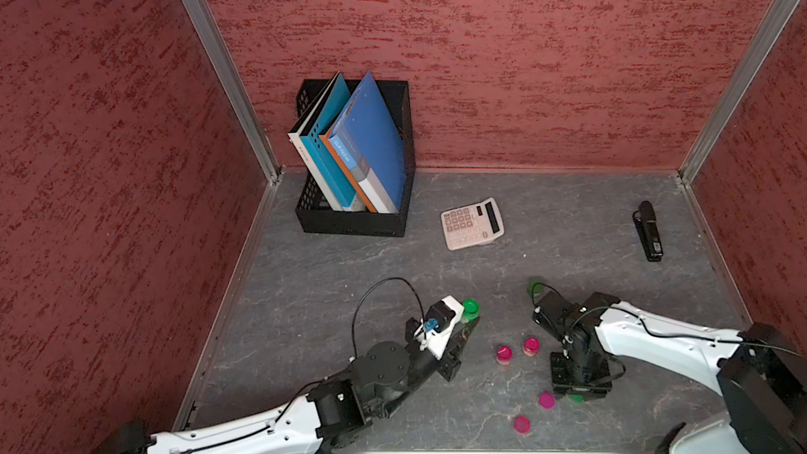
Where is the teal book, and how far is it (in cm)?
(306, 132), 86.9 cm
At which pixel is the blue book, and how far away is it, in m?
(369, 143), 1.046 m
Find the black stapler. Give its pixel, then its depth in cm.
(643, 218), 109.7 cm
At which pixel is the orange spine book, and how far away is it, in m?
(347, 170), 0.932 m
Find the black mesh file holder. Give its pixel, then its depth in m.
(314, 209), 1.146 m
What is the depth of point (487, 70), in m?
1.014
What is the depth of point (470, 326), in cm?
68.9
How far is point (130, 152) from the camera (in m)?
0.739
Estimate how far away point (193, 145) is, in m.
0.910
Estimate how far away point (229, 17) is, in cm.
92.7
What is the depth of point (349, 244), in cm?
107.5
